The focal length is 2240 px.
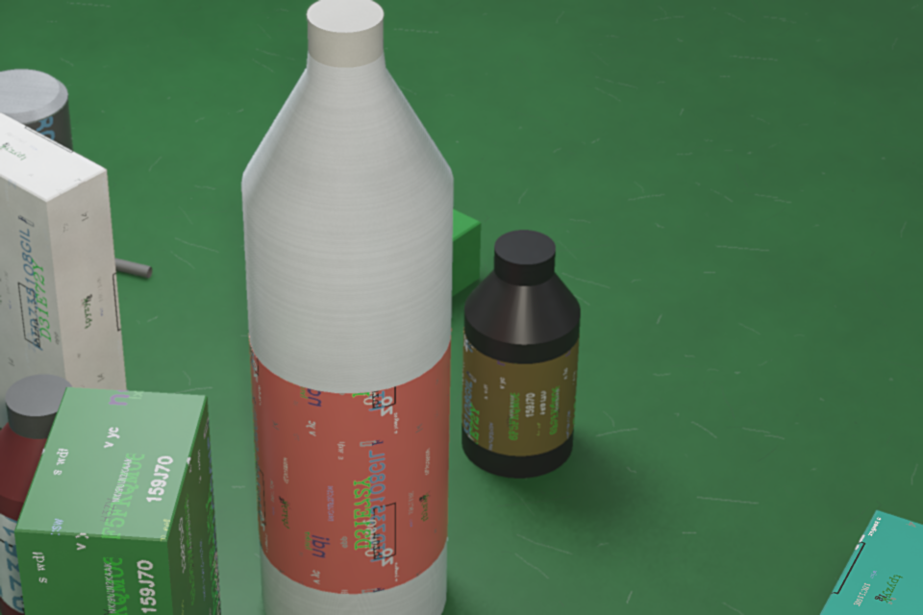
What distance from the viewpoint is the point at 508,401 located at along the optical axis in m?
1.11

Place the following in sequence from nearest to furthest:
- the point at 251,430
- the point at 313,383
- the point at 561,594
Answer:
the point at 313,383, the point at 561,594, the point at 251,430

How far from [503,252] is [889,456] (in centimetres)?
23.7

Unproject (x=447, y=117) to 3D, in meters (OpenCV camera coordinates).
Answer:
(-0.009, -0.121, 1.421)

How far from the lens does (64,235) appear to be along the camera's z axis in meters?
1.05

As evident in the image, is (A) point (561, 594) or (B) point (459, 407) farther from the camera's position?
(B) point (459, 407)

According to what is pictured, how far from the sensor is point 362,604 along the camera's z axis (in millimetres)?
1012

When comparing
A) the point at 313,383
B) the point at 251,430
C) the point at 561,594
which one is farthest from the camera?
the point at 251,430

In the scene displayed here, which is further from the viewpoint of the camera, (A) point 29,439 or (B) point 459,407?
(B) point 459,407

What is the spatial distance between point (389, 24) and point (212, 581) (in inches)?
24.76

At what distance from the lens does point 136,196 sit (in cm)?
134.1

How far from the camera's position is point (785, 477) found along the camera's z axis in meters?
1.14

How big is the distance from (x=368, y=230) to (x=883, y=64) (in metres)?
0.68

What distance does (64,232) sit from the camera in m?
1.05

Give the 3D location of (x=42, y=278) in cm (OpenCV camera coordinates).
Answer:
(-19.9, -1.4, 106.5)

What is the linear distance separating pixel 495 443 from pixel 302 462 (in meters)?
0.18

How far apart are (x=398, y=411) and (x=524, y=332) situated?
0.485ft

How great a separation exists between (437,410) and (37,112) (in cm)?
31.8

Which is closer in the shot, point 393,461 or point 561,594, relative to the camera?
point 393,461

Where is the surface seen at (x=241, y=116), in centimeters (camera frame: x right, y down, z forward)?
(-13.9, -12.1, 141.8)

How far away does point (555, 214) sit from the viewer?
4.373 feet

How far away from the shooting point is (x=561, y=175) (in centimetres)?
136.8

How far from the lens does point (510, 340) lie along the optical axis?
108.6cm
